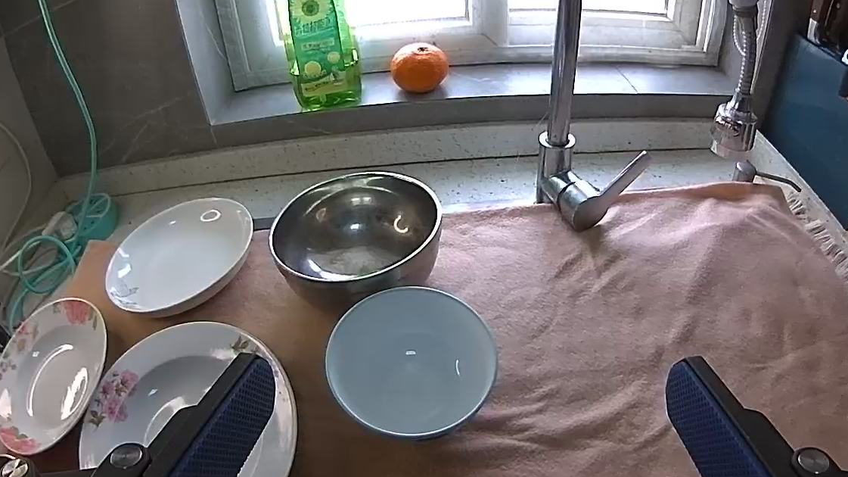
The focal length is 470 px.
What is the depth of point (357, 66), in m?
0.559
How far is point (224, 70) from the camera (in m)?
0.611
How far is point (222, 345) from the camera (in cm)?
33.3
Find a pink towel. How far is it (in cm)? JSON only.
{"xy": [618, 341], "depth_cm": 36.3}
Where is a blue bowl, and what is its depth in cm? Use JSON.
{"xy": [411, 363], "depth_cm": 31.6}
